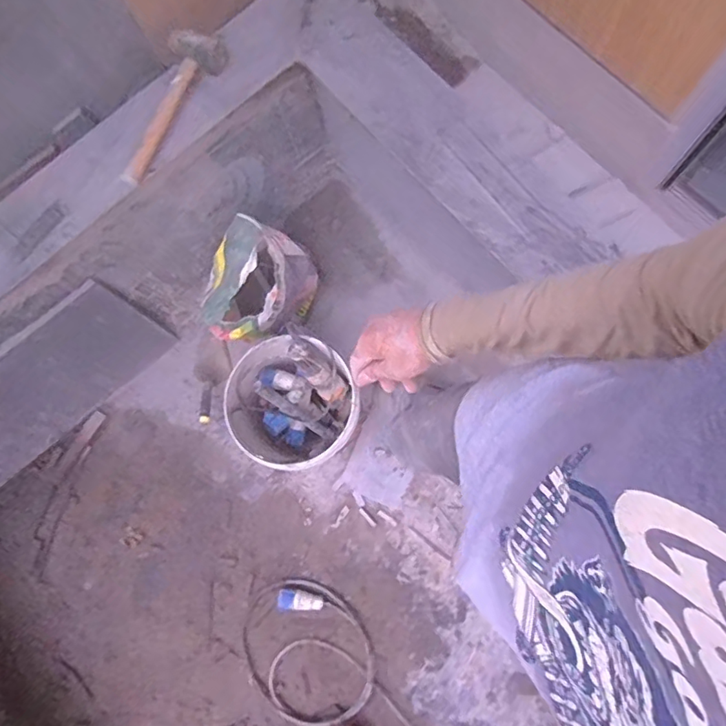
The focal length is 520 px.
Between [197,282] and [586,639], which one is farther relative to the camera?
[197,282]

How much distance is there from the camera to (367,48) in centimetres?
107.0

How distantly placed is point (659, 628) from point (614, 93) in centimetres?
147.0

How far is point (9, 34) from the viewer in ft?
4.217

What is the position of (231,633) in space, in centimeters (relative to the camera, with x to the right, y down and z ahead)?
(-37.5, 77.2, 147.2)

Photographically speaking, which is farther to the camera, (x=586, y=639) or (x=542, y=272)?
(x=542, y=272)

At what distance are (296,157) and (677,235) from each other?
1.030 meters

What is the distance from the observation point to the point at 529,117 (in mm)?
1433

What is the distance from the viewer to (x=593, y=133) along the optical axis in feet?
4.695

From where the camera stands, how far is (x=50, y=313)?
1.231 m

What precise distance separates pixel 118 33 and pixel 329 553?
5.132 ft

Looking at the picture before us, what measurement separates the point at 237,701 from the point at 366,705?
35.9 centimetres

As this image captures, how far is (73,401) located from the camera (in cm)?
153.7

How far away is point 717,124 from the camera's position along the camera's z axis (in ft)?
3.388

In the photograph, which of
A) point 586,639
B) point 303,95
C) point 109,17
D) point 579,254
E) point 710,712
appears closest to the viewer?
point 710,712

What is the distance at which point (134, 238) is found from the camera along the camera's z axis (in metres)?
1.246

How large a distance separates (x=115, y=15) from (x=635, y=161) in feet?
4.730

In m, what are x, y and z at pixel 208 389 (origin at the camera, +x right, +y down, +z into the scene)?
(-0.470, 0.082, 1.569)

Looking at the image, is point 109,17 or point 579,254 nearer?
point 579,254

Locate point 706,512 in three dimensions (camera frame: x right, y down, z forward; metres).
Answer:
(0.118, 0.051, 0.177)

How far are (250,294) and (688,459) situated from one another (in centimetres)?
138.4

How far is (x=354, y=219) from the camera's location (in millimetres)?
1605

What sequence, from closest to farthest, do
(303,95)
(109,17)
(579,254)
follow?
(579,254) < (303,95) < (109,17)
